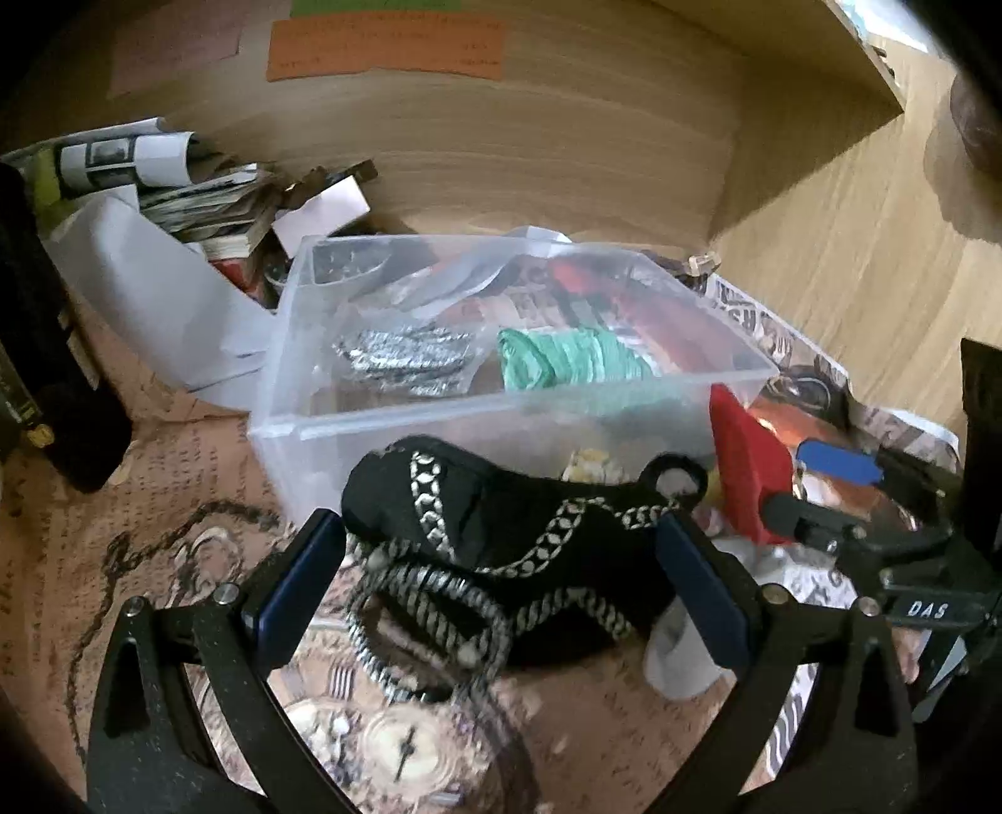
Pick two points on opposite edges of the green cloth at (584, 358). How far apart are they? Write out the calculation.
True size: about 9.1 cm
Endpoints: (500, 360), (642, 357)
Size in the image = sqrt((642 - 500)^2 + (360 - 357)^2) = 142 px
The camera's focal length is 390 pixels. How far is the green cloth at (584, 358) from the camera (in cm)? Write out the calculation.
Distance from the camera = focal length * true size / size in the image = 390 * 9.1 / 142 = 25.0 cm
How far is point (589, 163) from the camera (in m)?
0.34
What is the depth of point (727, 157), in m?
0.35
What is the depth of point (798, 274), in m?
0.32
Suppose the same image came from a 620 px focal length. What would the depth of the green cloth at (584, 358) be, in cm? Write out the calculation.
Distance from the camera = focal length * true size / size in the image = 620 * 9.1 / 142 = 39.7 cm
